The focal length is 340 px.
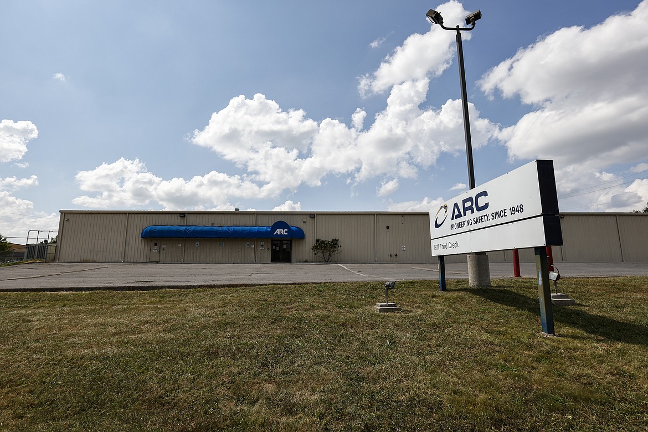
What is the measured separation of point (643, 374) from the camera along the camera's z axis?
11.0 ft

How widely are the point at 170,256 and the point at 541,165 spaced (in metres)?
29.5

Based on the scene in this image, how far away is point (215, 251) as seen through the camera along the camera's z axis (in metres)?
28.8

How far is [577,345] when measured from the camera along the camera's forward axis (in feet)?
13.6

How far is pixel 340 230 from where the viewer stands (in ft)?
96.7

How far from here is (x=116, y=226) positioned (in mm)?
29422

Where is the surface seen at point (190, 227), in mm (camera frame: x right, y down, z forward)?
(-11188, 996, 28438)

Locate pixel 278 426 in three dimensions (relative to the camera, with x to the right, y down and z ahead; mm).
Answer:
(-383, 1784, 2885)

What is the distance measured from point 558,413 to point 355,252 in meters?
26.4

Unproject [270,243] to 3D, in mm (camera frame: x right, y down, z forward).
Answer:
(-4576, 2395, 29109)

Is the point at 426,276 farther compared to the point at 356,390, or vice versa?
the point at 426,276

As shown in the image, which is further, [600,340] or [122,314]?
[122,314]

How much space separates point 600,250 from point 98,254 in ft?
141

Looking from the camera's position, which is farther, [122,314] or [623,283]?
[623,283]

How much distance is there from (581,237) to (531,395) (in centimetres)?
3316

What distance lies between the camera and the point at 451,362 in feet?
12.7

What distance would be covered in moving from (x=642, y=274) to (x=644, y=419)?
14.1 m

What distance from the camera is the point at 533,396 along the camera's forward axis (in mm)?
3105

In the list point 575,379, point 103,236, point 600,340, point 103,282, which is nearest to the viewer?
point 575,379

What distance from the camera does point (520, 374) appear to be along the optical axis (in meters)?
3.49

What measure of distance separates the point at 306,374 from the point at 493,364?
2078 millimetres

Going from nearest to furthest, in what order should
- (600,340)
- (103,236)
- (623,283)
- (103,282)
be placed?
1. (600,340)
2. (623,283)
3. (103,282)
4. (103,236)

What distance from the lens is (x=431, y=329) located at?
499 centimetres
